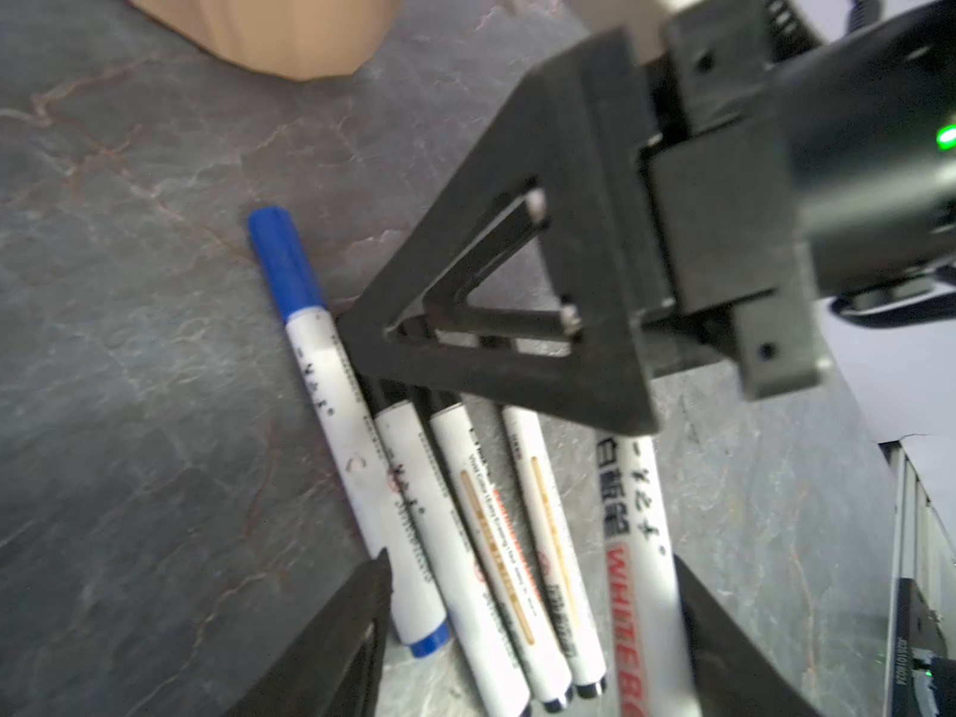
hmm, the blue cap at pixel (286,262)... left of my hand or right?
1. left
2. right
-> 1
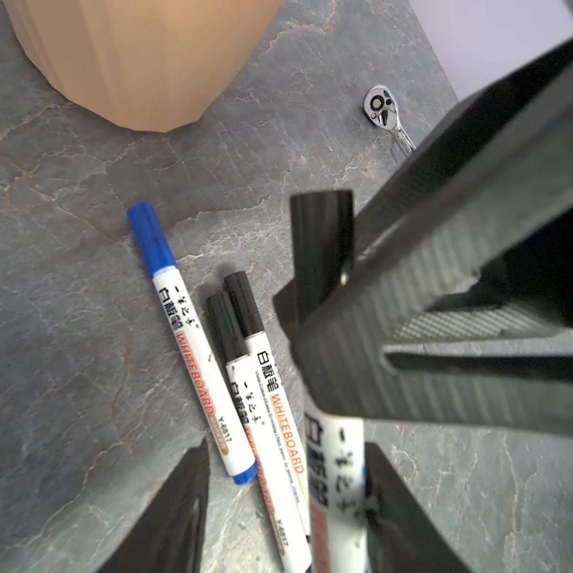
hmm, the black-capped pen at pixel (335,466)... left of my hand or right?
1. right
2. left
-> 1
